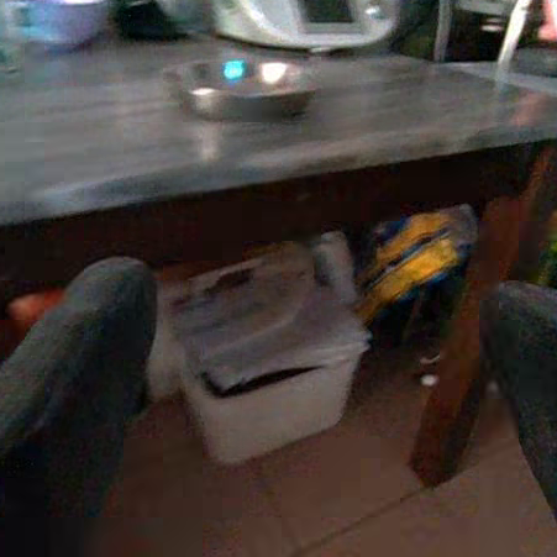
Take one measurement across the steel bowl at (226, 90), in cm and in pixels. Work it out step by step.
Actual span ≈ 14.2 cm
Endpoints: (172, 90), (314, 90)
Span in pixels = 314 - 172 = 142 px
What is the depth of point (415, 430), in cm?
106.0
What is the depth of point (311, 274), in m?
1.06
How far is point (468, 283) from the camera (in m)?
0.73
